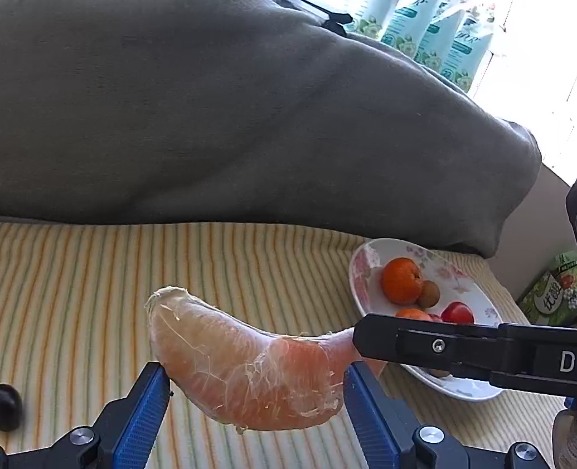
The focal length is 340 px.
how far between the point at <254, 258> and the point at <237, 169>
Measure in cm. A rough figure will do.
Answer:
Straight line: 7 cm.
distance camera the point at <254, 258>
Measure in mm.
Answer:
Approximately 276 mm.
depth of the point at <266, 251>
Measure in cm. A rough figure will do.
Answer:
Around 29 cm.
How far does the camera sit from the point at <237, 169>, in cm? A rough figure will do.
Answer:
That's 27 cm.
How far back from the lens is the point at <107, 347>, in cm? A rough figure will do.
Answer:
17 cm, roughly.
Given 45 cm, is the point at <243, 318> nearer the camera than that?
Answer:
Yes
